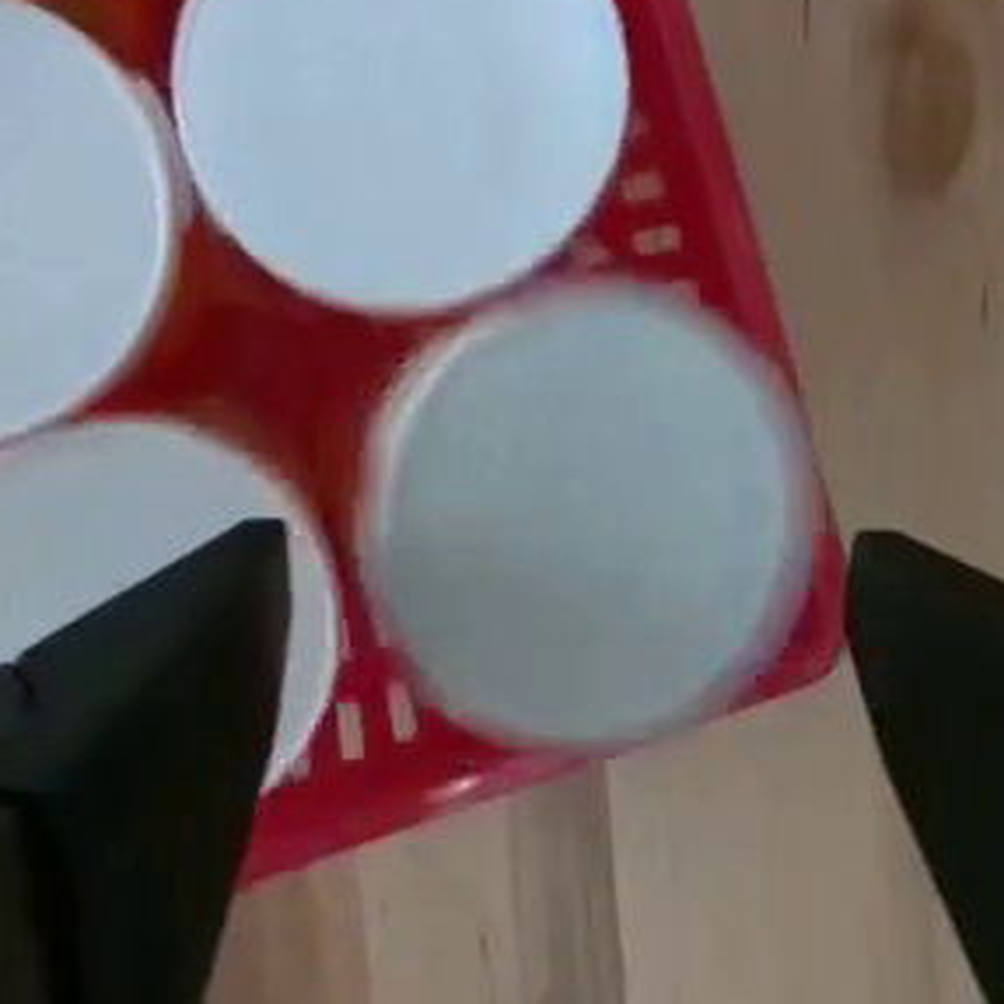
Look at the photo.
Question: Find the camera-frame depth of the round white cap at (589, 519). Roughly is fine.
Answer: Approx. 4 in

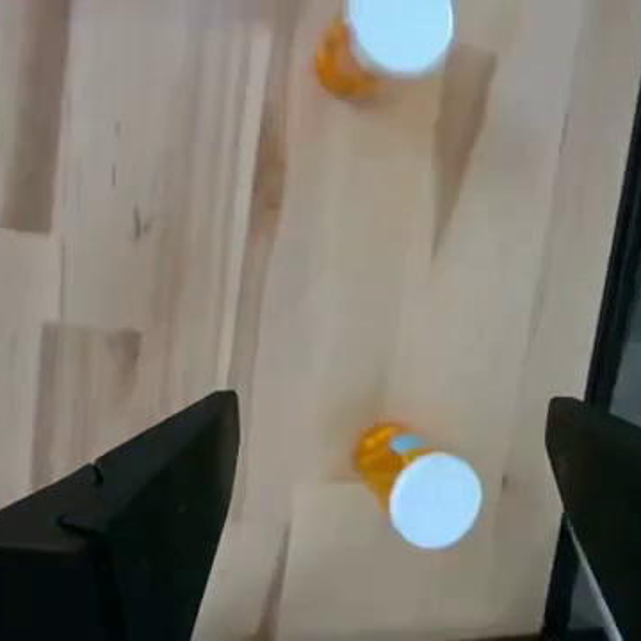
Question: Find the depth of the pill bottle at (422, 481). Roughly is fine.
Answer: Approx. 11 in

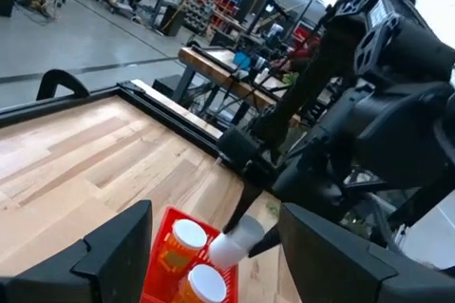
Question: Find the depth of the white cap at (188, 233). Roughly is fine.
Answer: Approx. 15 in

